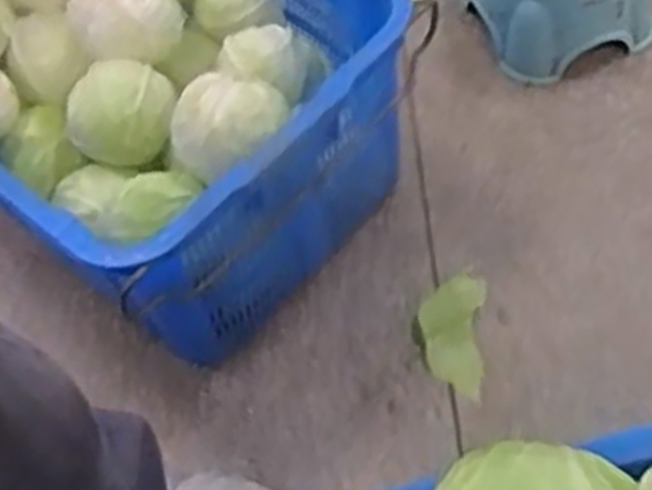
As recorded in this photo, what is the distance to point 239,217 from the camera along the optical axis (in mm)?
1156

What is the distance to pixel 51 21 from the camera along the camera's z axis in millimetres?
1257

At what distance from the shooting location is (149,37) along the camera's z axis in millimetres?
1209

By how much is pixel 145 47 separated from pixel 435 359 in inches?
20.43

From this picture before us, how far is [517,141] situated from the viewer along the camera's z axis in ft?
4.780

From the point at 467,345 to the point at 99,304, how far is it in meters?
0.498

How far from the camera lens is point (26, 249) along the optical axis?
4.807 ft

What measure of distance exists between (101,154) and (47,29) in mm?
181

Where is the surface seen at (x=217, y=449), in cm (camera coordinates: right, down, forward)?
(-12.9, 24.4, 129.0)

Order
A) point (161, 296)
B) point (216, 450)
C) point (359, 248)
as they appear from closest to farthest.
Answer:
point (161, 296) < point (216, 450) < point (359, 248)

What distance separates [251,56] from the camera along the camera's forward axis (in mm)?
1212

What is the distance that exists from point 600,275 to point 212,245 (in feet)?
1.692

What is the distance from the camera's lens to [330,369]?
1324mm

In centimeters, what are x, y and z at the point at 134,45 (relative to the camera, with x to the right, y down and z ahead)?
(-22.5, -23.5, 121.6)

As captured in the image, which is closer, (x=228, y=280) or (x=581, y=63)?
(x=228, y=280)

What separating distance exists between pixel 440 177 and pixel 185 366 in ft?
1.384

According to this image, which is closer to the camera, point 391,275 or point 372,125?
point 372,125

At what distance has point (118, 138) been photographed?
1.185 metres

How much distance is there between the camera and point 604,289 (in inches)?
51.95

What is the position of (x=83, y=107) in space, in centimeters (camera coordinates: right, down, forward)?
(-27.9, -15.9, 120.6)

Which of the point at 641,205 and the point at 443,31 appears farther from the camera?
the point at 443,31

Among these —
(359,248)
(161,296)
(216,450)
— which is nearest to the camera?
(161,296)

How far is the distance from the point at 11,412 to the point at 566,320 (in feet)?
2.504
